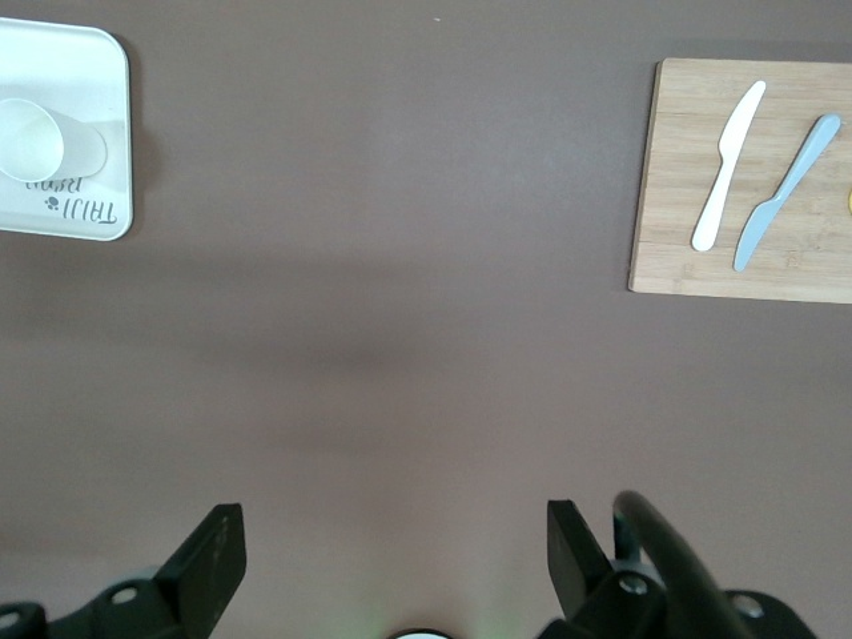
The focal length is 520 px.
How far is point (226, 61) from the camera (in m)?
0.541
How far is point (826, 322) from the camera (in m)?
0.575
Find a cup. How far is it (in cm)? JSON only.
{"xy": [45, 145], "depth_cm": 54.9}
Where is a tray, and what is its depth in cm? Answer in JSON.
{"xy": [67, 67], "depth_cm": 54.5}
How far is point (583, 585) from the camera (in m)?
0.114
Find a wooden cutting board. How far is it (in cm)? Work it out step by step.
Location: (800, 262)
Opposite edges: (740, 297), (752, 62)
Apparent span = √((752 - 740)² + (297 - 62)²) = 235 px
Physical span ≈ 23.9 cm
Distance from the camera = focal length · physical span / apparent span = 520 · 23.9 / 235 = 52.9 cm
